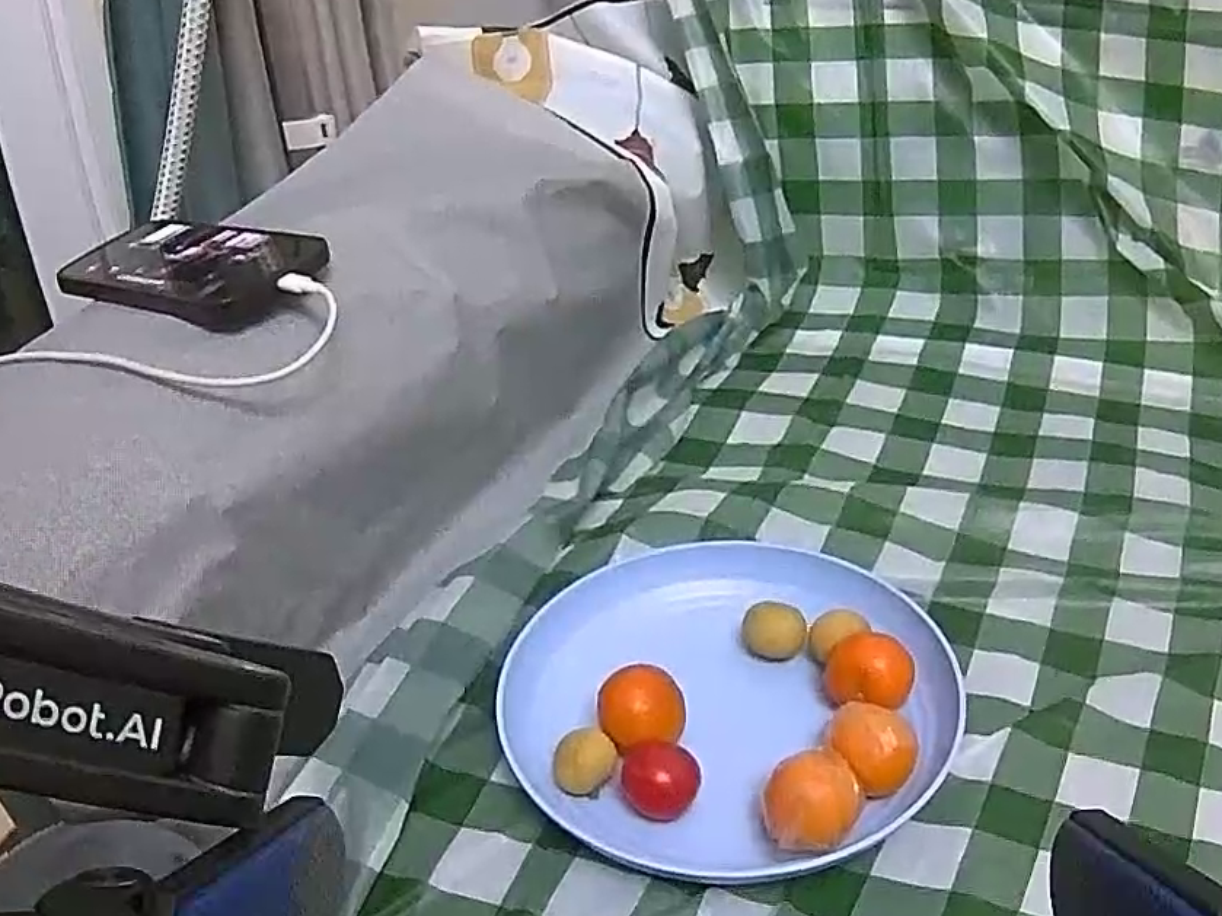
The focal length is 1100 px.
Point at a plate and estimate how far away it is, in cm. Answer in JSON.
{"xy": [672, 609], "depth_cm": 52.0}
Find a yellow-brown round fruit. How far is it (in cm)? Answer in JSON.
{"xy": [833, 628], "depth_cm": 49.2}
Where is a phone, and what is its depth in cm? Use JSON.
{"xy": [201, 274], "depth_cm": 47.6}
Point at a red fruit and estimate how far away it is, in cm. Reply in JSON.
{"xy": [654, 774], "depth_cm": 42.2}
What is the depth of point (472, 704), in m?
0.463
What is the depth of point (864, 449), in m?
0.634
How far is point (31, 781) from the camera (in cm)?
10.7
